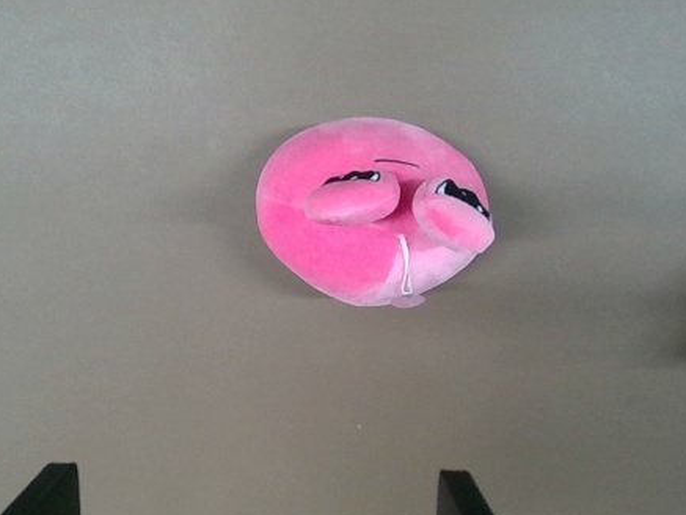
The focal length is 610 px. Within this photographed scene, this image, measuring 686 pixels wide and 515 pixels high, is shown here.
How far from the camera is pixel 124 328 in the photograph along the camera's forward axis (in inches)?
22.72

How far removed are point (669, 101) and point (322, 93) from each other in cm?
30.5

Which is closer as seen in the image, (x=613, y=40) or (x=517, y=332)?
(x=613, y=40)

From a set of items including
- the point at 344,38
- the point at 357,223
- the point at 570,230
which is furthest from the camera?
the point at 570,230

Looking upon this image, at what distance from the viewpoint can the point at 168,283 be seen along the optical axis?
570mm

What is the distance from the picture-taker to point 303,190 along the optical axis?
44.2cm

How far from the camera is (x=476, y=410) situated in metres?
0.612

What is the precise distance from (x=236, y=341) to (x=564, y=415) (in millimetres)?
335

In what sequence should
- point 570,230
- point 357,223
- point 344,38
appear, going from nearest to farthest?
point 357,223 < point 344,38 < point 570,230

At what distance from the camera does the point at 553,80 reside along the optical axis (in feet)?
1.806

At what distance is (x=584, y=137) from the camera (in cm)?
56.2

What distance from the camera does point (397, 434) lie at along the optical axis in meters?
0.614

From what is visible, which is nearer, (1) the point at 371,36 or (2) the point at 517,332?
(1) the point at 371,36

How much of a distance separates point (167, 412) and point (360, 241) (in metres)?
0.303

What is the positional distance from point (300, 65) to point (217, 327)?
25.4 centimetres

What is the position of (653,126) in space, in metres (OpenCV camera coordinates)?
(0.275, -0.116, 0.564)

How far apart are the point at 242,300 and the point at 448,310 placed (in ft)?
0.646

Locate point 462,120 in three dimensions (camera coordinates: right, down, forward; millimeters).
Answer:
(104, -121, 553)

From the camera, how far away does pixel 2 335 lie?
1.880 feet

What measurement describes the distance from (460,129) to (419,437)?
0.303 metres

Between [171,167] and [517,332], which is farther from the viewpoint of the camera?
[517,332]

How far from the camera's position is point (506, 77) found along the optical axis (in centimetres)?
54.7

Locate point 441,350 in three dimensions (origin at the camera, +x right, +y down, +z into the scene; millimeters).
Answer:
(95, 91, 598)
